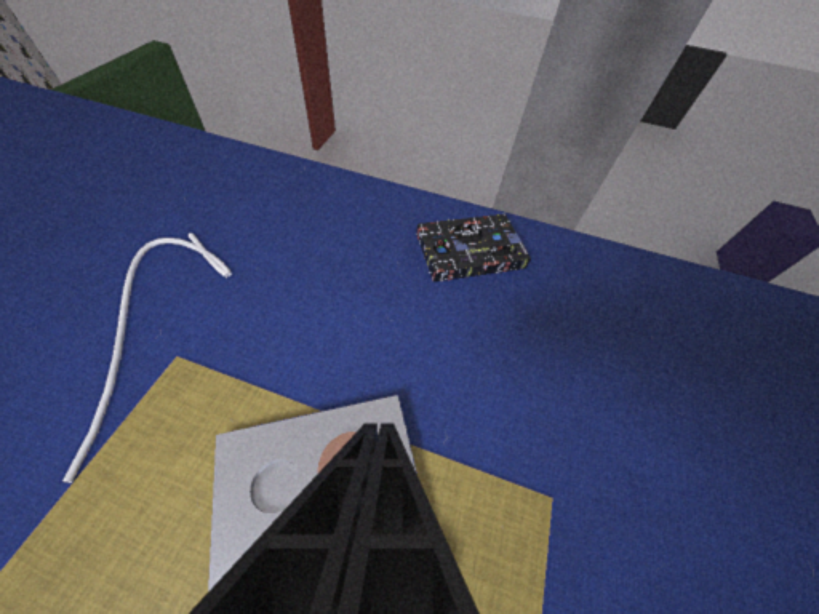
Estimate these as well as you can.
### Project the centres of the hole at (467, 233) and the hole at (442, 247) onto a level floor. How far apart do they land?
~0.036 m

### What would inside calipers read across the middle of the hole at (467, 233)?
~0.032 m

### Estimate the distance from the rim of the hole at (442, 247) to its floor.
~0.009 m

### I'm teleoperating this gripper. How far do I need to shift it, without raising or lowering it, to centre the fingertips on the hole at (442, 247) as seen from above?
~0.235 m

